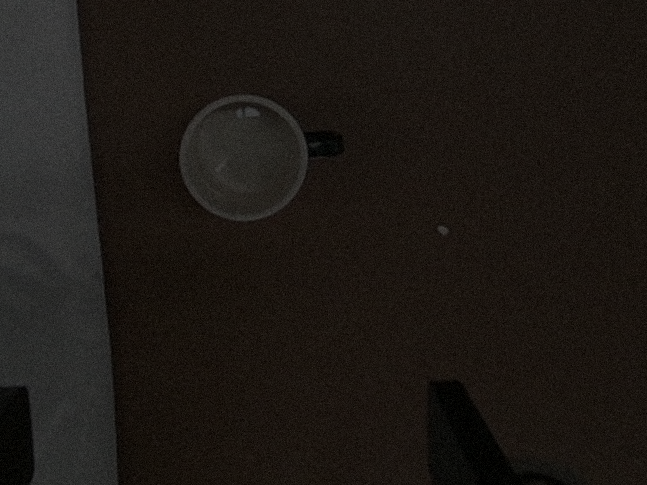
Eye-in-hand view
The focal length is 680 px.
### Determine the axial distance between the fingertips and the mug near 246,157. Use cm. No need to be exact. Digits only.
42

